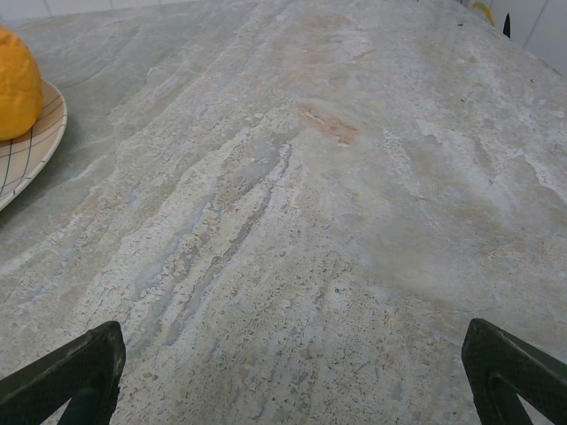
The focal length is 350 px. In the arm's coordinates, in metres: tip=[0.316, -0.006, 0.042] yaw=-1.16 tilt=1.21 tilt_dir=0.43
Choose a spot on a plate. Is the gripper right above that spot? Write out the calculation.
Plate: at (27, 154)
Where the gripper would land: (299, 381)
Offset right in the picture ≈ -0.166 m
Offset up in the picture ≈ 0.130 m
Picture right, in the arm's axes = (cos(yaw), sin(yaw)) = (cos(-1.16), sin(-1.16)) = (0.399, -0.917)
Picture up, in the arm's axes = (-sin(yaw), cos(yaw)) = (0.917, 0.399)
Move = offset right * picture right + offset up * picture up = -0.166 * (0.399, -0.917) + 0.130 * (0.917, 0.399) = (0.053, 0.204) m
Target = tip + move = (0.316, -0.006) + (0.053, 0.204) = (0.369, 0.198) m
Length of the move = sqrt(0.053^2 + 0.204^2) = 0.211 m
Lined up (within 0.02 m)? 0.211 >= 0.02, so no
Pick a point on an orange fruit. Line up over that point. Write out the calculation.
Orange fruit: at (20, 77)
Where the gripper would land: (299, 381)
Offset right in the picture ≈ -0.156 m
Offset up in the picture ≈ 0.151 m
Picture right, in the arm's axes = (cos(yaw), sin(yaw)) = (cos(-1.16), sin(-1.16)) = (0.399, -0.917)
Picture up, in the arm's axes = (-sin(yaw), cos(yaw)) = (0.917, 0.399)
Move = offset right * picture right + offset up * picture up = -0.156 * (0.399, -0.917) + 0.151 * (0.917, 0.399) = (0.076, 0.203) m
Target = tip + move = (0.316, -0.006) + (0.076, 0.203) = (0.392, 0.197) m
Length of the move = sqrt(0.076^2 + 0.203^2) = 0.217 m
Lined up before the move (within 0.02 m)? 0.217 >= 0.02, so no
